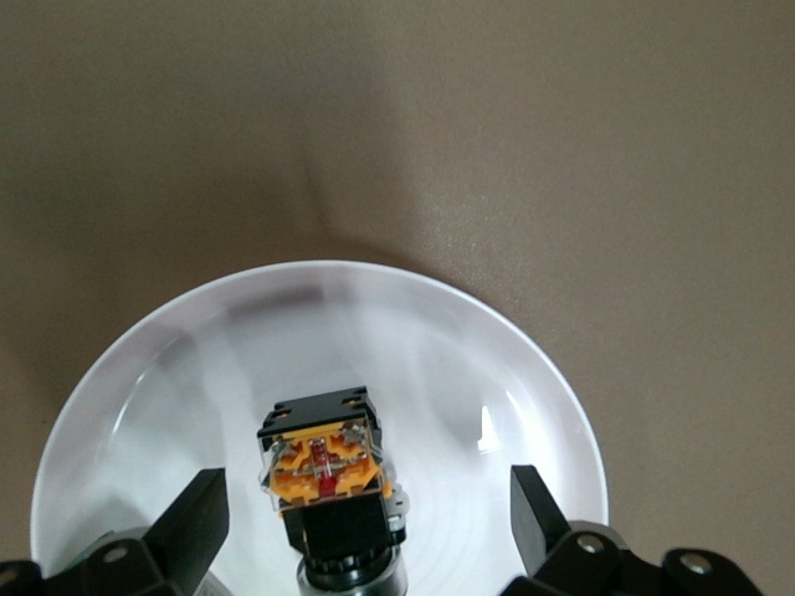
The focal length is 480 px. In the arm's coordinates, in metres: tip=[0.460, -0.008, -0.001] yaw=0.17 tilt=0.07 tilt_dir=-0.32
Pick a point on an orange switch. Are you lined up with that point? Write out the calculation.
Orange switch: at (324, 478)
Where the gripper would land: (368, 474)
Gap right in the picture ≈ -0.013 m
Gap up in the picture ≈ 0.010 m
Picture right, in the arm's axes = (cos(yaw), sin(yaw)) = (cos(0.17), sin(0.17)) = (0.986, 0.169)
Picture up, in the arm's axes = (-sin(yaw), cos(yaw)) = (-0.169, 0.986)
Move = gap right × picture right + gap up × picture up = -0.013 × (0.986, 0.169) + 0.010 × (-0.169, 0.986) = (-0.015, 0.008) m
Target = tip + move = (0.460, -0.008) + (-0.015, 0.008) = (0.445, 0.000) m
Distance to move = √((-0.015)² + 0.008²) = 0.017 m
Lined up (within 0.02 m)? 0.017 < 0.02, so yes
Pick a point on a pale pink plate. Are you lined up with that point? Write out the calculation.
Pale pink plate: at (150, 409)
Where the gripper would land: (368, 474)
Gap right in the picture ≈ -0.073 m
Gap up in the picture ≈ 0.025 m
Picture right, in the arm's axes = (cos(yaw), sin(yaw)) = (cos(0.17), sin(0.17)) = (0.986, 0.169)
Picture up, in the arm's axes = (-sin(yaw), cos(yaw)) = (-0.169, 0.986)
Move = gap right × picture right + gap up × picture up = -0.073 × (0.986, 0.169) + 0.025 × (-0.169, 0.986) = (-0.076, 0.012) m
Target = tip + move = (0.460, -0.008) + (-0.076, 0.012) = (0.384, 0.004) m
Distance to move = √((-0.076)² + 0.012²) = 0.077 m
Lined up (within 0.02 m)? 0.077 ≥ 0.02, so no
